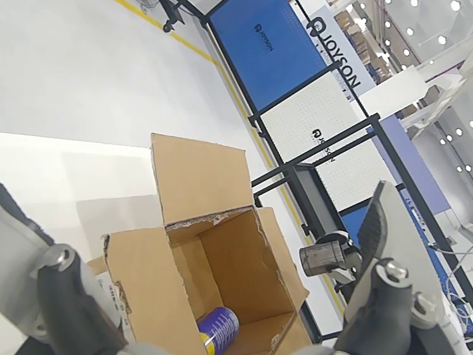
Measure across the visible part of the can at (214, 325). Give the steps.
True size ≈ 6.1 cm
Opposite edges: (207, 314), (228, 345)
Apparent size = √((228 − 207)² + (345 − 314)²) = 37 px
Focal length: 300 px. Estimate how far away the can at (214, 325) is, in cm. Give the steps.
Depth = focal length × true size / apparent size = 300 × 6.1 / 37 = 49.5 cm
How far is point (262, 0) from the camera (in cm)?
354.2
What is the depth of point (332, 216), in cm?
138.0
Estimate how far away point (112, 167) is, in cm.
58.1
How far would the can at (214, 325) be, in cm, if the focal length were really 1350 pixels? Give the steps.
Depth = focal length × true size / apparent size = 1350 × 6.1 / 37 = 222.6 cm
